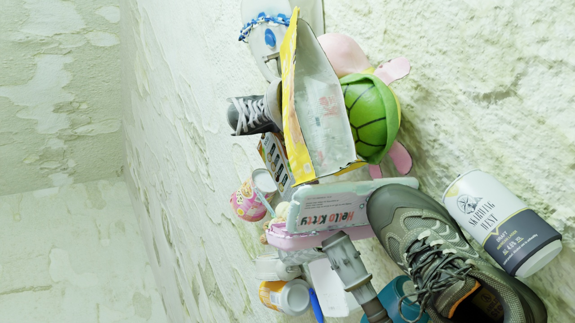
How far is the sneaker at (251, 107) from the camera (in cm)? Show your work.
Opposite edges: (274, 80), (274, 132)
Real size parallel to the image plane ≈ 9.6 cm
Size in pixels = 132 - 80 = 52 px
Focal length ≈ 410 px
Distance from the camera = focal length * real size / size in pixels = 410 * 9.6 / 52 = 75.7 cm
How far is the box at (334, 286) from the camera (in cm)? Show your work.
Opposite edges: (310, 262), (345, 317)
Real size parallel to the image plane ≈ 12.1 cm
Size in pixels = sqrt((345 - 310)^2 + (317 - 262)^2) = 65 px
Distance from the camera = focal length * real size / size in pixels = 410 * 12.1 / 65 = 76.3 cm
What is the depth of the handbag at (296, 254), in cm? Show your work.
Opposite edges: (261, 199), (306, 262)
Real size parallel to the image plane ≈ 14.9 cm
Size in pixels = sqrt((306 - 261)^2 + (262 - 199)^2) = 77 px
Distance from the camera = focal length * real size / size in pixels = 410 * 14.9 / 77 = 79.3 cm
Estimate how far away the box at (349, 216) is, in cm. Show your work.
Opposite edges: (267, 240), (417, 181)
Real size parallel to the image plane ≈ 22.8 cm
Size in pixels = sqrt((417 - 267)^2 + (240 - 181)^2) = 161 px
Distance from the camera = focal length * real size / size in pixels = 410 * 22.8 / 161 = 58.1 cm
